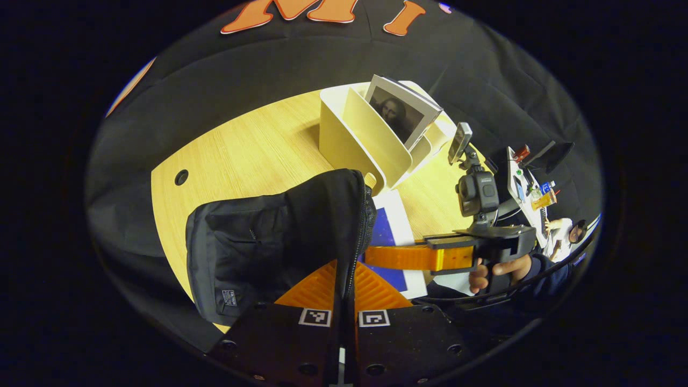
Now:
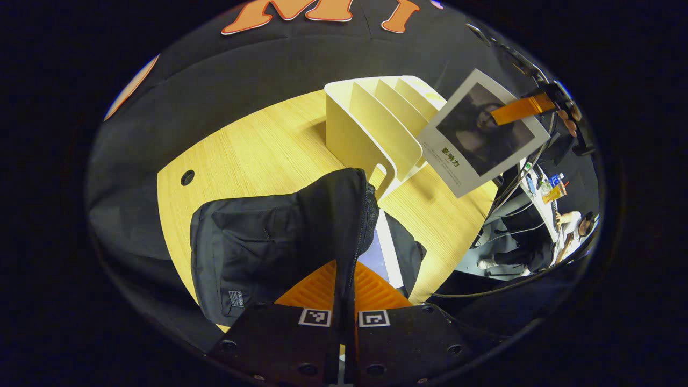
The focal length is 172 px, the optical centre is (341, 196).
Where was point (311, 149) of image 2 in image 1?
[304, 152]
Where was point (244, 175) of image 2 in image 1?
[238, 177]
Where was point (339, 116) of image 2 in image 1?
[332, 122]
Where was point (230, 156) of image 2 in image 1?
[224, 157]
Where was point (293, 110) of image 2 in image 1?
[288, 111]
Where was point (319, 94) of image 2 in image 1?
[315, 95]
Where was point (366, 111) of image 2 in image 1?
[360, 117]
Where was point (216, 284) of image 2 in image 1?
[211, 284]
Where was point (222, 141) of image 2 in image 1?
[216, 140]
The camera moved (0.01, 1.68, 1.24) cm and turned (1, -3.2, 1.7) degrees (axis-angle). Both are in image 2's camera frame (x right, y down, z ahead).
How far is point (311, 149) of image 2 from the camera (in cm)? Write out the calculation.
Match in image 1: (304, 152)
Lens distortion: too large to triangulate
Estimated depth ~ 40.5 cm
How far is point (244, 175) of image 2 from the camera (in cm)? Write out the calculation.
Match in image 1: (238, 177)
Lens distortion: too large to triangulate
Estimated depth ~ 35.0 cm
